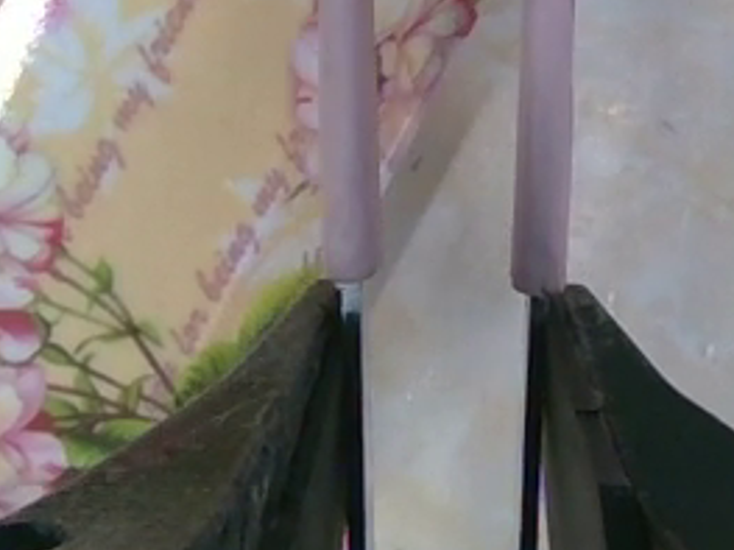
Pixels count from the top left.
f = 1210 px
Does the camera see the spot at pixel (570, 60) from a shorter distance than the spot at pixel (344, 434)?
[A] No
[B] Yes
Answer: [A]
Which has more distance from the camera: the spot at pixel (174, 275) or the spot at pixel (551, 353)?
[A] the spot at pixel (174, 275)
[B] the spot at pixel (551, 353)
Answer: [A]
Checking: how far is the spot at pixel (713, 54) from my camera right now?
[A] 112 mm
[B] 178 mm
[C] 70 mm
Answer: [B]
Estimate how far from the lens the spot at pixel (207, 99) is.
[A] 652 mm
[B] 90 mm
[C] 174 mm
[D] 336 mm
Answer: [C]
Range to the spot at pixel (82, 383)?
[A] 187 mm
[B] 89 mm
Answer: [A]
distance from the spot at pixel (713, 54) to the spot at pixel (174, 275)?
[A] 87 mm
[B] 181 mm
Answer: [A]
Find the real distance, not the image one, between the spot at pixel (551, 353) and the spot at pixel (207, 99).
[A] 267 mm
[B] 38 mm
[C] 139 mm
[D] 73 mm
Answer: [D]
